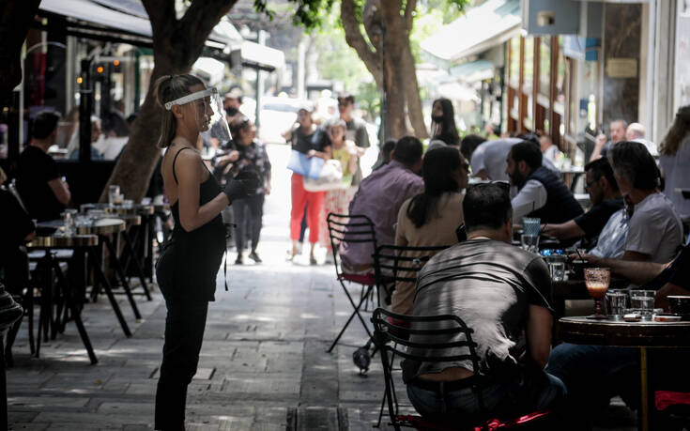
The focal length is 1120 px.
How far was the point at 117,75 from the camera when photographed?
3369cm

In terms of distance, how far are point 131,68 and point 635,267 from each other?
33.5 metres

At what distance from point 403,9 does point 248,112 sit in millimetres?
6135

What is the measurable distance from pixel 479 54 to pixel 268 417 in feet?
90.8

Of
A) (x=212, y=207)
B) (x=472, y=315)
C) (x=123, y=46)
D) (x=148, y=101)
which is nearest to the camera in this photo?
(x=472, y=315)

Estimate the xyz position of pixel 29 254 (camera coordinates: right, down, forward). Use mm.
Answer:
(-2595, 324, 9180)

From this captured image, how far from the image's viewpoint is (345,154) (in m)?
14.5

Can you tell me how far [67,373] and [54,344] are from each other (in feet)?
3.62

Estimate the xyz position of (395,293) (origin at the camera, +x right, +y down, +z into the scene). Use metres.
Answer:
(0.32, 0.49, 7.07)

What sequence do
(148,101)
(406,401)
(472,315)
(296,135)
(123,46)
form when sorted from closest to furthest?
(472,315)
(406,401)
(148,101)
(296,135)
(123,46)

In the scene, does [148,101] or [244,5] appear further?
[244,5]

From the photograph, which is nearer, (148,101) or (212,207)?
(212,207)

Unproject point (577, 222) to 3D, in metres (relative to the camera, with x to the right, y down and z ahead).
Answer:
(1.64, 0.05, 7.84)

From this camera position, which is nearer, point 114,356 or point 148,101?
point 114,356

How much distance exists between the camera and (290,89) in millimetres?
62656

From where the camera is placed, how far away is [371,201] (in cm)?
871

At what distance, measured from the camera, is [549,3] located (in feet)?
53.2

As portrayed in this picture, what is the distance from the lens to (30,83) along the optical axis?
827 inches

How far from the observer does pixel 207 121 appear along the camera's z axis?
5.53 metres

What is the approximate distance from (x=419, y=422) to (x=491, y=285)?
58cm

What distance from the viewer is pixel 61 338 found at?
8.94 metres

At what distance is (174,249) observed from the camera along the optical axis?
5.34m

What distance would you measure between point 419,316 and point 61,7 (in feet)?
29.1
